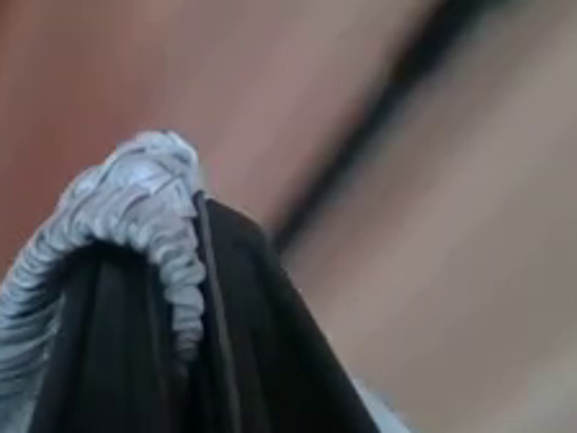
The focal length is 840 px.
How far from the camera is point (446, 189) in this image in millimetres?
778

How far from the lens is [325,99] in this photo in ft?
2.365

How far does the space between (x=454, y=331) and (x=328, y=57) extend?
1.083ft

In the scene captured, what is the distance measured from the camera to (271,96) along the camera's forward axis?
2.380 feet

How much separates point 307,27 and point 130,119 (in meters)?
0.178

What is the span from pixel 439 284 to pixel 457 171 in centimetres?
13.2

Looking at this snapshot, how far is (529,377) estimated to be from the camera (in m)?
0.917

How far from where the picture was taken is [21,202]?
2.673 ft

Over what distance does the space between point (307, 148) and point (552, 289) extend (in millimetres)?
274

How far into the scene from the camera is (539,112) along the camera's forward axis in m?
0.728

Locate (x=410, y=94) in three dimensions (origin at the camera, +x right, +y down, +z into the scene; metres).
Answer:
(0.095, -0.097, 0.717)

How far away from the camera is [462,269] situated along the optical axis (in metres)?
0.833

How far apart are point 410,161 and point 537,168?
0.101 meters

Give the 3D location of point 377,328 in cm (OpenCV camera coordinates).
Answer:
(8.7, 11.5, 88.5)

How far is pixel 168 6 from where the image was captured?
0.683 meters

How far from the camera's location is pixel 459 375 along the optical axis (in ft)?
3.019

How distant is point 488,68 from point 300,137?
0.155 metres

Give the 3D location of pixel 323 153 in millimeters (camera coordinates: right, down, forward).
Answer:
(28, -54, 759)
